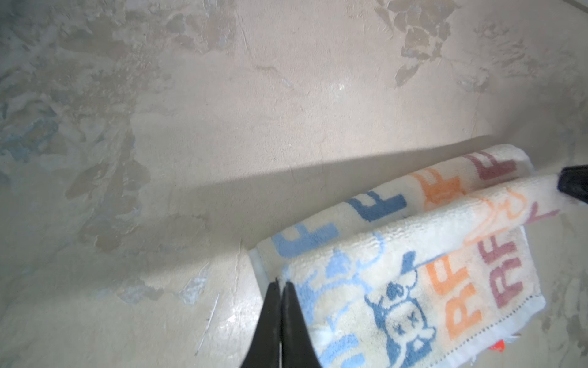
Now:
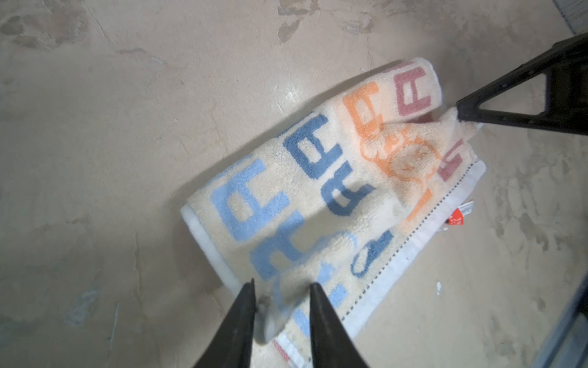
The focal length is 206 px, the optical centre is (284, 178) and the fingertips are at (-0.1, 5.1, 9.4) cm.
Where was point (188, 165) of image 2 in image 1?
[291, 190]
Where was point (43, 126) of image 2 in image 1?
[187, 125]
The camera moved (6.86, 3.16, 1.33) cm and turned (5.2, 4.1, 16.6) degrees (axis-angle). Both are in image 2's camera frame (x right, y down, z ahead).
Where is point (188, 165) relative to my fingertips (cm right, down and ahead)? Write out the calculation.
Match in image 1: (291, 190)
Lens distortion: small
With the camera's turn undone = (291, 190) rotated by (-5.2, -4.1, -16.6) degrees = (282, 208)
Parallax in x = 282 - 188 = 94 px
Pixels from centre = 282 - 284 = -2 px
Depth = (focal length * move right - pixels from centre * move ahead) / parallax = (206 * 6.86 - (-2) * 1.33) / 94 = (1413.16 - (-2.66)) / 94 = 1415.82 / 94 = 15.1 cm
Right of the camera = (x - centre x) * depth / focal length = (188 - 284) * 15.1 / 206 = -7.0 cm
Down from the camera = (y - centre y) * depth / focal length = (165 - 178) * 15.1 / 206 = -1.0 cm
Offset = (right, down, depth) - fingertips = (-7.0, -1.0, 15.1) - (-0.1, 5.1, 9.4) = (-6.9, -6.1, 5.7) cm
Would the fingertips close on that exact spot? no
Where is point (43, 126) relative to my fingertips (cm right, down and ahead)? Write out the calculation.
Match in image 1: (187, 125)
Lens distortion: small
With the camera's turn undone = (187, 125) rotated by (-5.2, -4.1, -16.6) degrees = (161, 175)
Parallax in x = 161 - 43 = 118 px
Pixels from centre = 161 - 284 = -123 px
Depth = (focal length * move right - pixels from centre * move ahead) / parallax = (206 * 6.86 - (-123) * 1.33) / 118 = (1413.16 - (-163.59)) / 118 = 1576.75 / 118 = 13.4 cm
Right of the camera ≈ -15.7 cm
Down from the camera ≈ -3.2 cm
Offset = (right, down, depth) - fingertips = (-15.7, -3.2, 13.4) - (-0.1, 5.1, 9.4) = (-15.6, -8.3, 4.0) cm
Would the fingertips close on that exact spot? no
